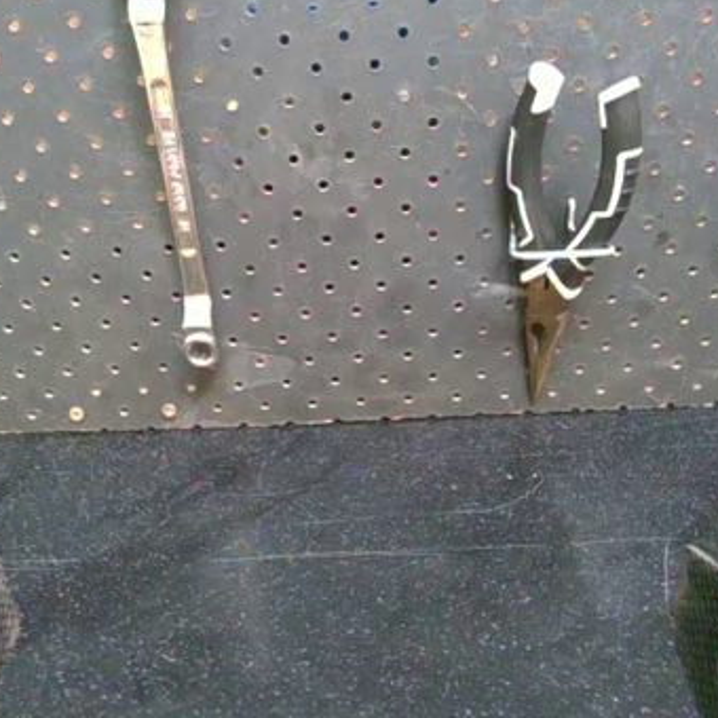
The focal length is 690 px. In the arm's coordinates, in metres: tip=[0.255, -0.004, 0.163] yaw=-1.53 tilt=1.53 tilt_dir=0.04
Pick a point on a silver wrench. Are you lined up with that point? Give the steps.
Silver wrench: pixel (201, 351)
Where the gripper would land if lowered vertically: below the image
Gap right in the image ≈ -0.083 m
Gap up in the image ≈ 0.233 m
Image right, in the arm's axes = (cos(yaw), sin(yaw)) = (cos(-1.53), sin(-1.53)) = (0.041, -0.999)
Image up, in the arm's axes = (-sin(yaw), cos(yaw)) = (0.999, 0.041)
Move = gap right * image right + gap up * image up = -0.083 * (0.041, -0.999) + 0.233 * (0.999, 0.041) = (0.229, 0.092) m
New position = tip + move = (0.255, -0.004) + (0.229, 0.092) = (0.484, 0.088) m
Distance to move = sqrt(0.229^2 + 0.092^2) = 0.247 m
Lined up (within 0.02 m)? 0.247 >= 0.02, so no
